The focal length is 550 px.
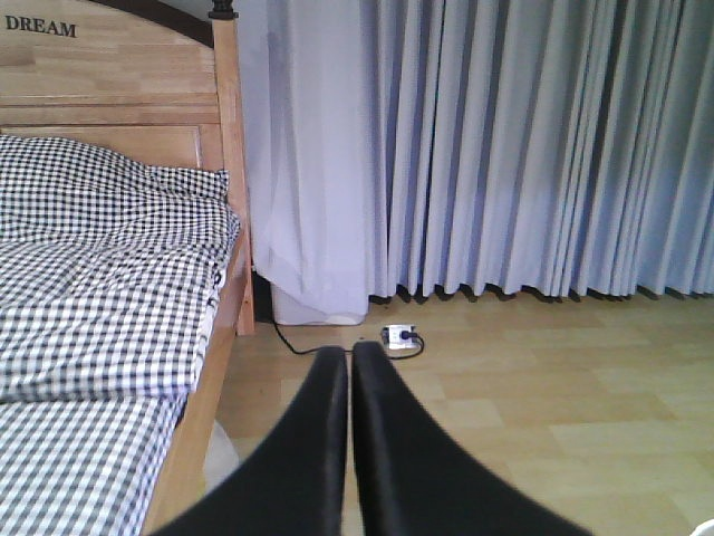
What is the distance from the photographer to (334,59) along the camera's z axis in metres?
1.753

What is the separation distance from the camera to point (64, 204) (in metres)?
1.429

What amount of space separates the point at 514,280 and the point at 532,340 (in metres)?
0.296

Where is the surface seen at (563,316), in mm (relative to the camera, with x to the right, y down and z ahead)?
(826, 278, 2099)

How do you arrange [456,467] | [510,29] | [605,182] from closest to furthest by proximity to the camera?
[456,467]
[510,29]
[605,182]

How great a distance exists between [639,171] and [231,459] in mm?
1700

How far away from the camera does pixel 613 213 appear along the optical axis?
2089 millimetres

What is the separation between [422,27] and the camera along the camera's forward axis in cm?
183.1

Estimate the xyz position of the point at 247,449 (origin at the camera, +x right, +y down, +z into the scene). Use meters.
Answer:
(-0.252, 0.530, 1.423)

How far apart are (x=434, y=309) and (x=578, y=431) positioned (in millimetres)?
729

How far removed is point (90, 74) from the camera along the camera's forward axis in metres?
1.589

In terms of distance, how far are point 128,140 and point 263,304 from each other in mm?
723

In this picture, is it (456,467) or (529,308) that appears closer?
(456,467)

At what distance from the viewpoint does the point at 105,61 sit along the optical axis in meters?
1.584

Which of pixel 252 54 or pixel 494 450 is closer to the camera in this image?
pixel 494 450

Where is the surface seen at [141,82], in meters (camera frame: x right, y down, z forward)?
(-0.592, -0.467, 1.613)

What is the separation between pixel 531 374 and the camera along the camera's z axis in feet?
5.752

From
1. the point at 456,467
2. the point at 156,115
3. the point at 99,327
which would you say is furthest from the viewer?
the point at 156,115

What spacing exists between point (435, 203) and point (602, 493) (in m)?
1.052

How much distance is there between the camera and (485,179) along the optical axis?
2.030 m

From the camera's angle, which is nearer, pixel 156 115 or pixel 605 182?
pixel 156 115

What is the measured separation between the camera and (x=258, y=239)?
1851mm

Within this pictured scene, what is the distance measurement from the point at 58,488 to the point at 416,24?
5.335 ft
